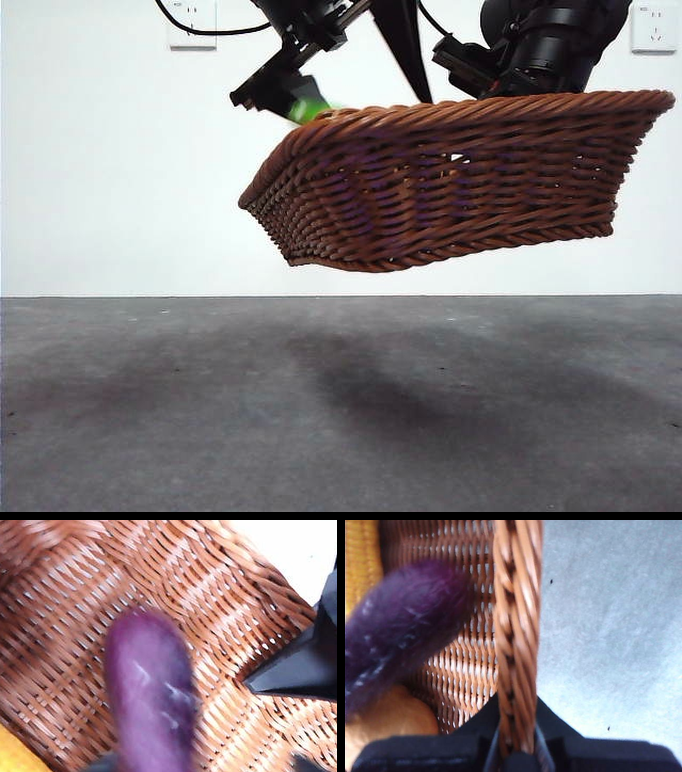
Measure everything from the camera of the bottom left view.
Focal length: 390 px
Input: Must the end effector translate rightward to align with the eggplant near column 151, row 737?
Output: Nope
